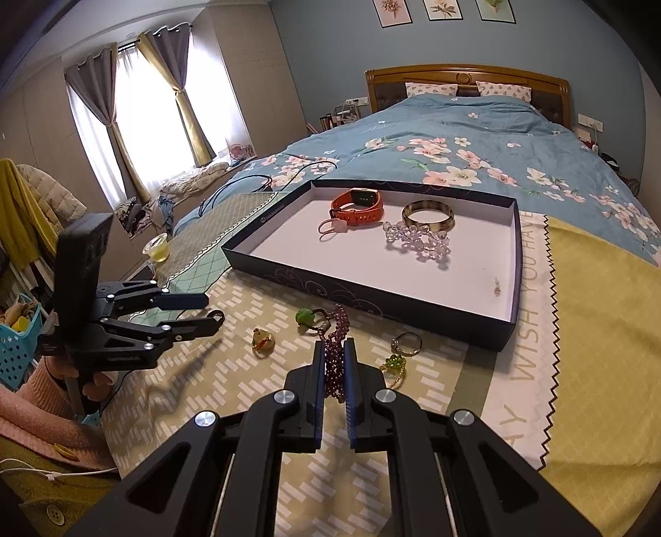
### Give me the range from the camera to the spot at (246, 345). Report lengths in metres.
~0.204 metres

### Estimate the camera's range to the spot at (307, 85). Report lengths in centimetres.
~216.3 centimetres

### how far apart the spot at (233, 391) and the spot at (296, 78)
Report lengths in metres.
~3.168 metres

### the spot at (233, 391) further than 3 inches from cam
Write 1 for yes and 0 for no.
1

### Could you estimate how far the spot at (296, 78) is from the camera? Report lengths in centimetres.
~215.2 centimetres

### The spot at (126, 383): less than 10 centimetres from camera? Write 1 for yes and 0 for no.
0

